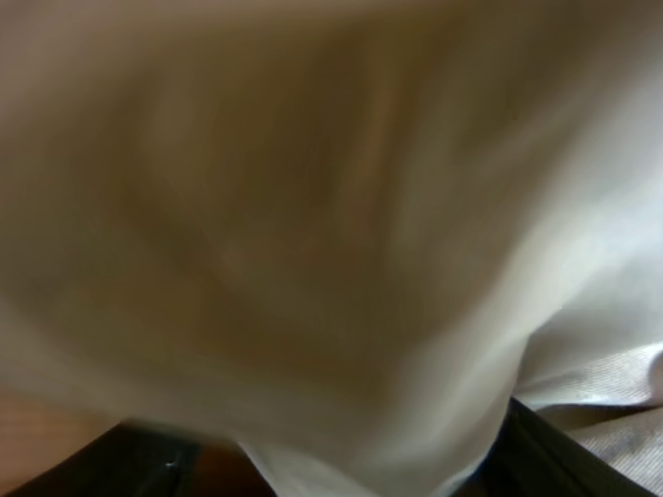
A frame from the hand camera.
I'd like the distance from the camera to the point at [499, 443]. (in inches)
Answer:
3.1 in.
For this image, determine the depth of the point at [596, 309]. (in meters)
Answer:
It's 0.090 m away.
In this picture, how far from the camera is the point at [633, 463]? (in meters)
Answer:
It's about 0.100 m away.
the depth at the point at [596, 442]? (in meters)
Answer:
The camera is 0.100 m from the point at [596, 442].
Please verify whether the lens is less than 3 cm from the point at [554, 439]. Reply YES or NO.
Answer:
NO.
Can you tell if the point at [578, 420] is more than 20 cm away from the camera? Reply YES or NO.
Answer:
NO.
